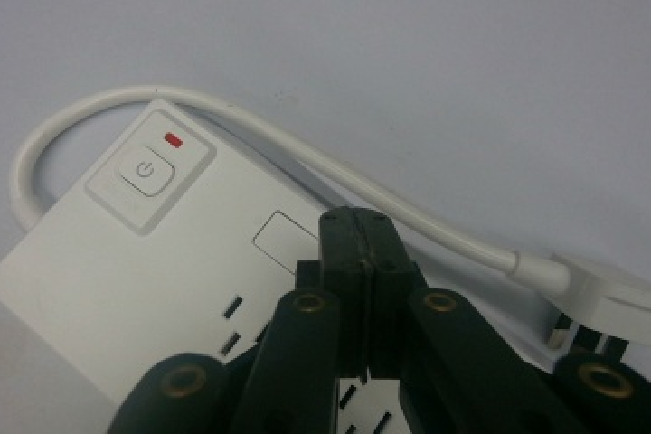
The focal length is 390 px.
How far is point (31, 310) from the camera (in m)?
0.122
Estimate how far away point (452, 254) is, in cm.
14.9
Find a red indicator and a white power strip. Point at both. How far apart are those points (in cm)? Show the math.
Red indicator: at (170, 138), depth ≈ 13.2 cm
White power strip: at (147, 275), depth ≈ 12.3 cm
Offset in the image plane ≈ 4.5 cm
Depth offset = 13.2 - 12.3 = 0.9 cm
Straight-line distance = sqrt(offset in the image plane^2 + depth offset^2) = sqrt(4.5^2 + 0.9^2) = 4.6 cm
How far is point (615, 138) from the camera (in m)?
0.159
